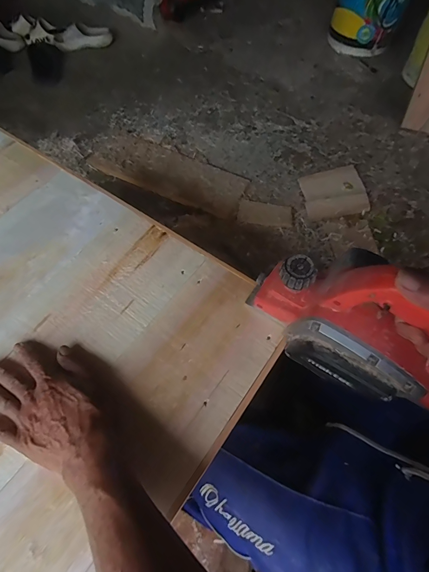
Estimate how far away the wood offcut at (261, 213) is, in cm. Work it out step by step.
Opposite edges: (238, 210), (292, 219)
True size across the line of sight ≈ 16.4 cm
Size in pixels = √((292 − 238)² + (219 − 210)²) = 55 px
Focal length ≈ 330 px
Distance from the camera = focal length × true size / size in pixels = 330 × 16.4 / 55 = 98.4 cm
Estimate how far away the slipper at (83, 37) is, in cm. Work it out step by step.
Opposite edges: (53, 40), (112, 34)
True size across the line of sight ≈ 25.6 cm
Size in pixels = √((112 − 53)² + (40 − 34)²) = 59 px
Distance from the camera = focal length × true size / size in pixels = 330 × 25.6 / 59 = 143.2 cm
